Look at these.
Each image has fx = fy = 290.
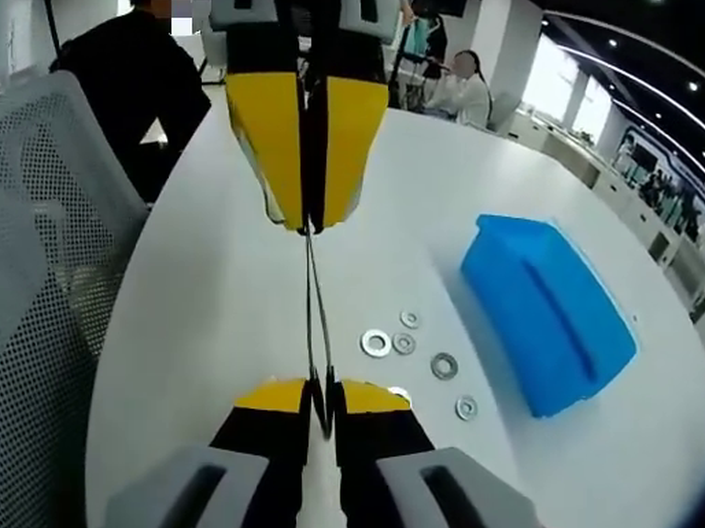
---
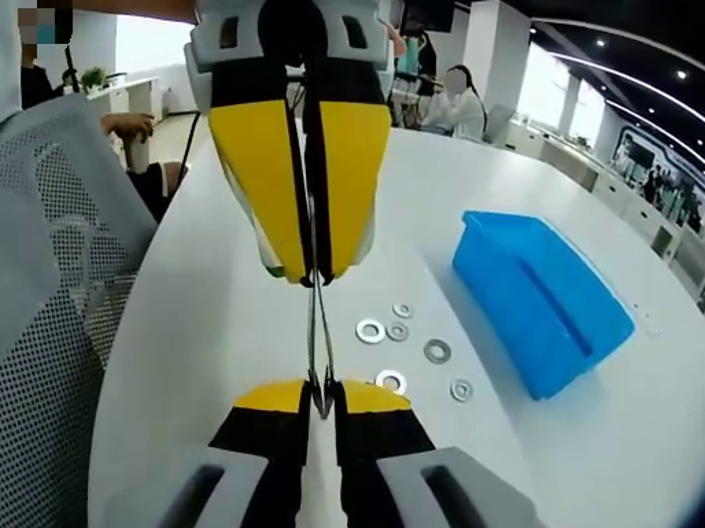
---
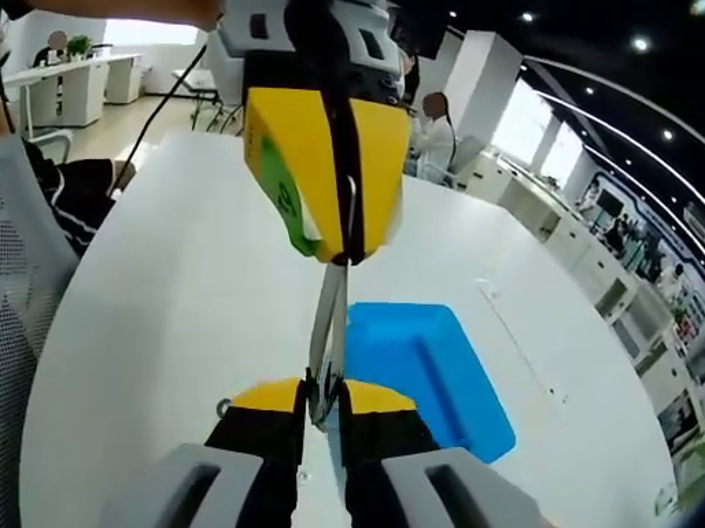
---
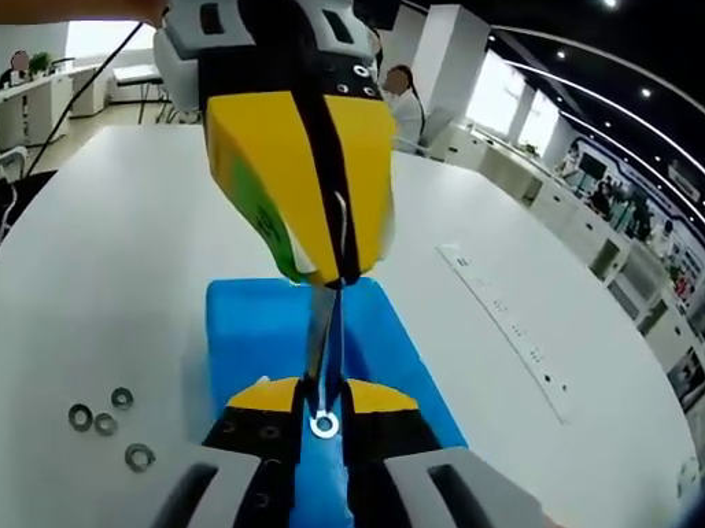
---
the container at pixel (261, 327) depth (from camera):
19.7 cm.
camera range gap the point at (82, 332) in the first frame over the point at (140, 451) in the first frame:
4.0 cm.
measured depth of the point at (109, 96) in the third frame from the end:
174.7 cm.
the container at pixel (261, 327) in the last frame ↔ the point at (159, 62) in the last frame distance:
17.6 cm.
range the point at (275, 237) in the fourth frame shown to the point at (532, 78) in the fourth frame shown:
649.7 cm.
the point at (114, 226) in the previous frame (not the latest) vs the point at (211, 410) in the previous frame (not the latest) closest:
The point at (211, 410) in the previous frame (not the latest).
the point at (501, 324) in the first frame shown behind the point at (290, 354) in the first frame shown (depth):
4.3 cm.
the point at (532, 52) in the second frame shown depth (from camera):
320.2 cm.
